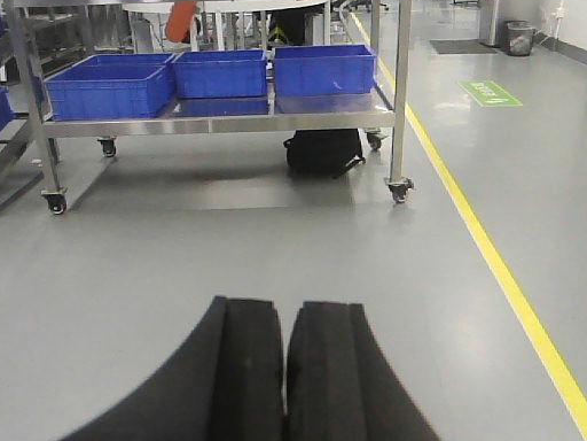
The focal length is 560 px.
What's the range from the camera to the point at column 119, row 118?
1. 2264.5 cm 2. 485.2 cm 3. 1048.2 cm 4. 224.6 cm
4
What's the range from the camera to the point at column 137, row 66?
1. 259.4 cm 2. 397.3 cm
1
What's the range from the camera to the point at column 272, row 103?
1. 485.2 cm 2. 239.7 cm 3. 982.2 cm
2
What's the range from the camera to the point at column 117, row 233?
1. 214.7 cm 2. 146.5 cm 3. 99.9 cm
1
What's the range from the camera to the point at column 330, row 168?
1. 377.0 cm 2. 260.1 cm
2
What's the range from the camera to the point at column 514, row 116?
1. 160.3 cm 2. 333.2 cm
2
